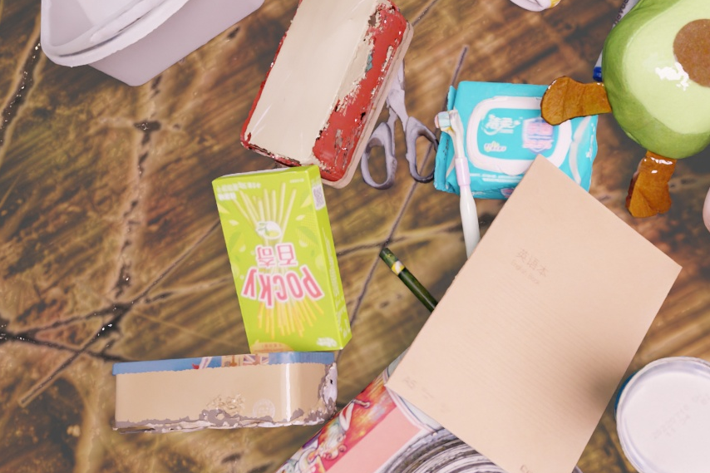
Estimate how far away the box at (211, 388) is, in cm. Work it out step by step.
Edges: (115, 397), (336, 387)
Real span ≈ 18.2 cm
Span in pixels = √((336 − 115)² + (397 − 387)²) = 221 px
Focal length ≈ 760 px
Distance from the camera = focal length × real span / span in pixels = 760 × 18.2 / 221 = 62.6 cm
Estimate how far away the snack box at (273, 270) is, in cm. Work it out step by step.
Edges: (264, 170), (300, 351)
Real span ≈ 15.4 cm
Span in pixels = √((300 − 264)² + (351 − 170)²) = 185 px
Distance from the camera = focal length × real span / span in pixels = 760 × 15.4 / 185 = 63.3 cm
